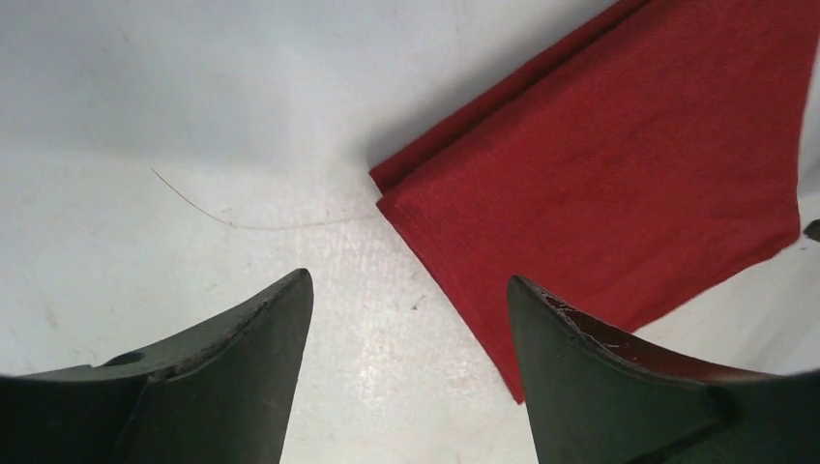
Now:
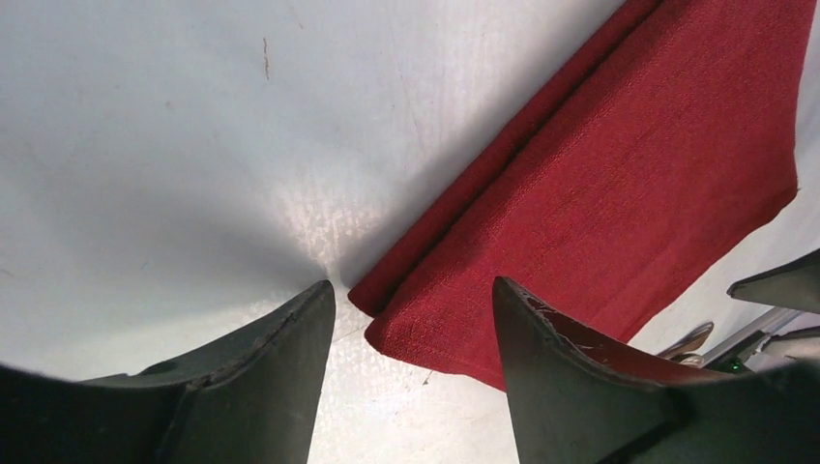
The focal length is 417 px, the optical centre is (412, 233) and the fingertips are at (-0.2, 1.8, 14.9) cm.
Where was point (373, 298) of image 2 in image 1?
[390, 175]
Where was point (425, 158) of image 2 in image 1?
[459, 66]
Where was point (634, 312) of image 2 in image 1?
[626, 313]
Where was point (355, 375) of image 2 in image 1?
[355, 267]
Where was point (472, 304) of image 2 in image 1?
[473, 221]
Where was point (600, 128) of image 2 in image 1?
[609, 85]
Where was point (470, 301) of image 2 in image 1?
[471, 217]
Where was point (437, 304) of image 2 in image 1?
[443, 199]
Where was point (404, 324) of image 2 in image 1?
[412, 203]
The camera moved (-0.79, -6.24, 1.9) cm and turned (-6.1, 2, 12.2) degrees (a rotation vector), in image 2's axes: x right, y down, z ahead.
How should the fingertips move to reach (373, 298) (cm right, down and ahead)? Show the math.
In image 1: (390, 175)
Lens distortion: small
With the camera's turn undone = (390, 175) rotated by (6.1, -2, -12.2) degrees = (358, 137)
Parallax in y = 137 − 298 = -161 px
Pixels from centre = 137 − 233 = -96 px
Depth = (focal length × move down − pixels from centre × move ahead) ÷ parallax = (417 × (-6.24) − (-96) × 1.9) ÷ (-161) = (-2602.08 − (-182.4)) ÷ (-161) = -2419.68 ÷ (-161) = 15.0 cm
Right of the camera = (x − centre x) × depth ÷ focal length = (373 − 412) × 15.0 ÷ 417 = -1.4 cm
Down from the camera = (y − centre y) × depth ÷ focal length = (298 − 233) × 15.0 ÷ 417 = 2.3 cm
Offset = (right, down, depth) − fingertips = (-1.4, 2.3, 15.0) − (-0.2, 1.8, 14.9) = (-1.2, 0.5, 0.1) cm
Would closing now pinch that exact spot? yes
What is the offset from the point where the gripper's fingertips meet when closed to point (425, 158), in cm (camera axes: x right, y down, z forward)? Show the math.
In image 1: (459, 66)
Lens distortion: small
With the camera's turn undone = (459, 66) rotated by (6.1, -2, -12.2) degrees = (403, 8)
Parallax in y = 8 − 158 = -150 px
Pixels from centre = 8 − 233 = -225 px
Depth = (focal length × move down − pixels from centre × move ahead) ÷ parallax = (417 × (-6.24) − (-225) × 1.9) ÷ (-150) = (-2602.08 − (-427.5)) ÷ (-150) = -2174.58 ÷ (-150) = 14.5 cm
Right of the camera = (x − centre x) × depth ÷ focal length = (425 − 412) × 14.5 ÷ 417 = 0.5 cm
Down from the camera = (y − centre y) × depth ÷ focal length = (158 − 233) × 14.5 ÷ 417 = -2.6 cm
Offset = (right, down, depth) − fingertips = (0.5, -2.6, 14.5) − (-0.2, 1.8, 14.9) = (0.7, -4.4, -0.4) cm
Would closing now pinch that exact spot? no
